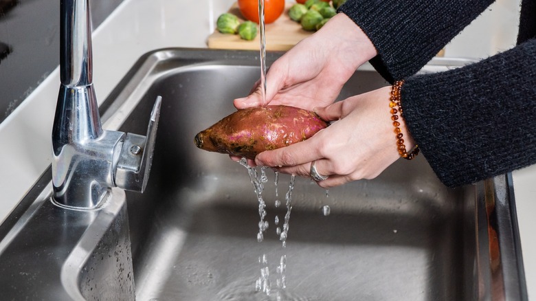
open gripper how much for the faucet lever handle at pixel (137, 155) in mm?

33 mm

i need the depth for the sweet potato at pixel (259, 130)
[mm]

1080 mm

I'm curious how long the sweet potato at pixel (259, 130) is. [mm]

141 mm

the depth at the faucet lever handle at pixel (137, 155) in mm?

1000 mm

